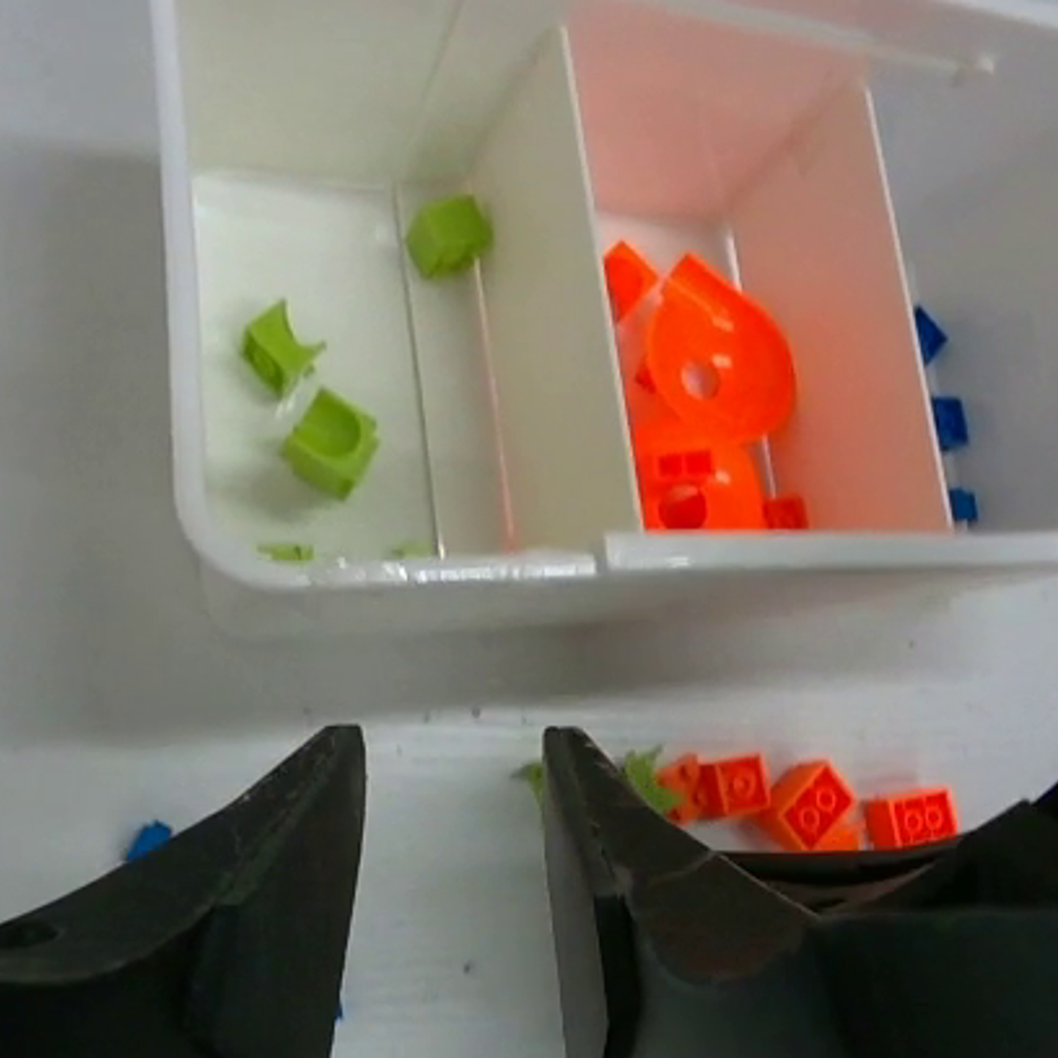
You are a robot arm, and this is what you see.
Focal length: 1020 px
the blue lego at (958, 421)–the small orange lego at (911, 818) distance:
130 mm.
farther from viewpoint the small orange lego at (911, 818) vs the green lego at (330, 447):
The small orange lego.
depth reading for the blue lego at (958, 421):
327 mm.
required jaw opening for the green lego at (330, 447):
19 mm.
